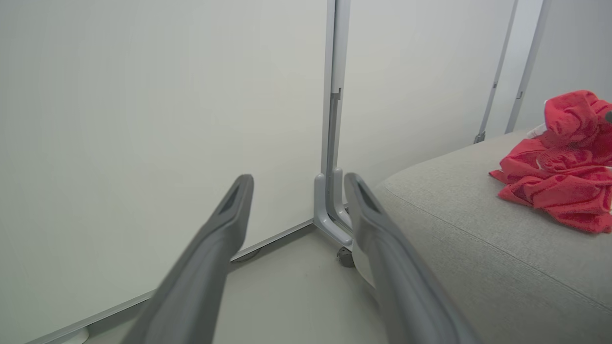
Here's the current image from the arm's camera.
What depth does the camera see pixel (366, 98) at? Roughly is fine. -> 78 cm
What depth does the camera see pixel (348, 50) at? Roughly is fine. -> 67 cm
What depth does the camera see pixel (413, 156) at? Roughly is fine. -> 107 cm
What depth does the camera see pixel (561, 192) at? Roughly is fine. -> 33 cm
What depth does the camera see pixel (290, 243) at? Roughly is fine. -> 84 cm
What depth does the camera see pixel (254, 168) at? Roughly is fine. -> 63 cm
